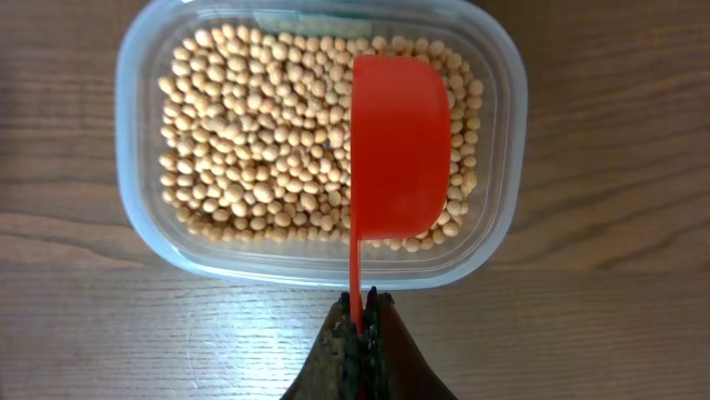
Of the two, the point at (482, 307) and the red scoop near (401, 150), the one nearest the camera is the red scoop near (401, 150).
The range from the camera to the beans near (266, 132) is 158 millimeters.
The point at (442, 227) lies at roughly 165 millimeters from the camera.
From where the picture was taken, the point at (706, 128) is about 217 millimeters away.
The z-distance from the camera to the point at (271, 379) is 234 millimeters.
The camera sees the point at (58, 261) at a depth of 219 millimeters.
